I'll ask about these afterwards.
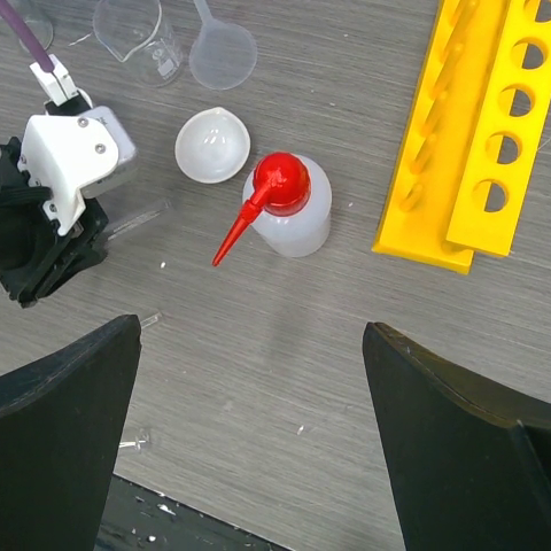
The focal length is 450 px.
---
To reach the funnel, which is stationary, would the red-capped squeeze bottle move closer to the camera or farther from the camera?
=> Farther
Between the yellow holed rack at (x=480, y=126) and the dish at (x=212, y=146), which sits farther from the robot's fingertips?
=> The dish
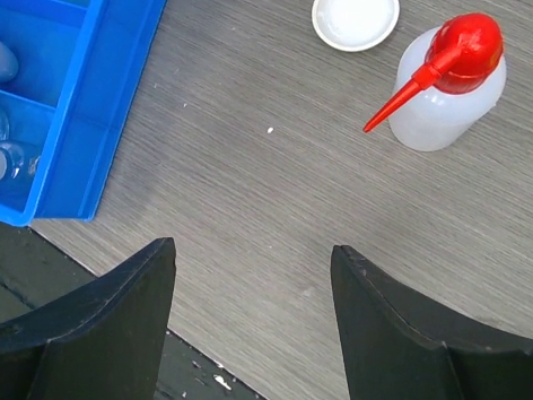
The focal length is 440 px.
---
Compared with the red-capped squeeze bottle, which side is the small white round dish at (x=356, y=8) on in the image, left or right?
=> Left
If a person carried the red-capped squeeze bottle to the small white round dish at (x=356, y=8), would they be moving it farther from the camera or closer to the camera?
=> Farther
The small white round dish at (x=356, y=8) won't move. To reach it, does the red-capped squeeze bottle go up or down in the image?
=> Up
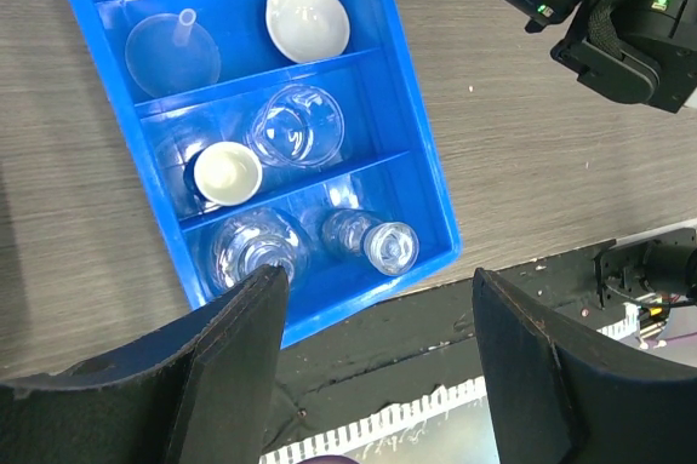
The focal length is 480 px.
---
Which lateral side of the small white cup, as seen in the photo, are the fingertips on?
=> Right
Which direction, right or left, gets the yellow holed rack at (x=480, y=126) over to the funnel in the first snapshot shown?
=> Left
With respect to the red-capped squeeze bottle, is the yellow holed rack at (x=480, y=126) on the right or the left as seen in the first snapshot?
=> Right
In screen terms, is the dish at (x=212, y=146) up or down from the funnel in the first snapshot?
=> Down
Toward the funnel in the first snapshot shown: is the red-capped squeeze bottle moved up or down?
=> Up
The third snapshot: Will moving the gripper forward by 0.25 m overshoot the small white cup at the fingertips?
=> Yes
